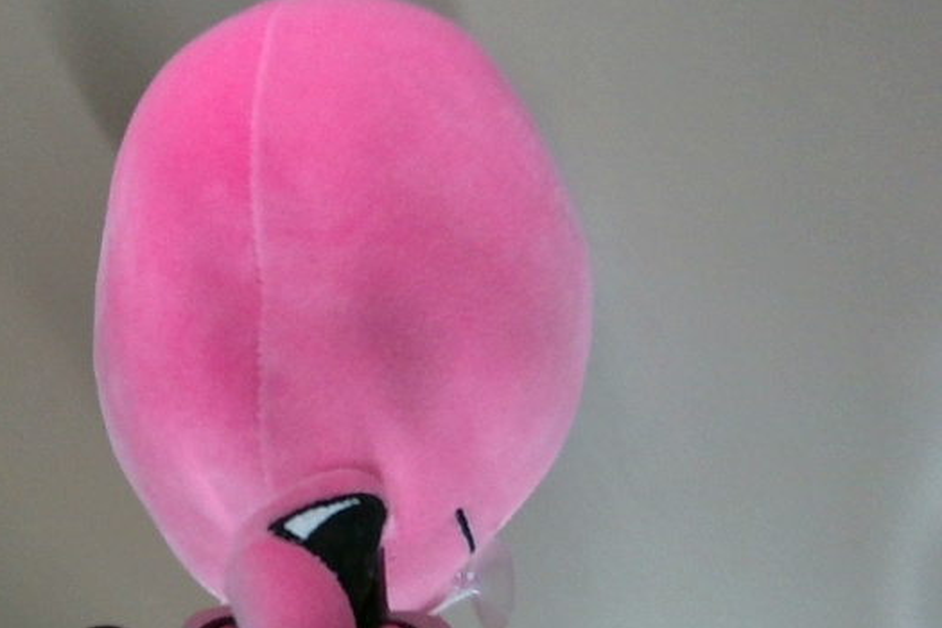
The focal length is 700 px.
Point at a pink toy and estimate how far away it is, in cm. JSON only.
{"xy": [345, 284], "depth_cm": 14.8}
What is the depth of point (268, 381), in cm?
14.0
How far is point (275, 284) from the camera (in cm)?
14.3
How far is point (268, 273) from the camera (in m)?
0.14
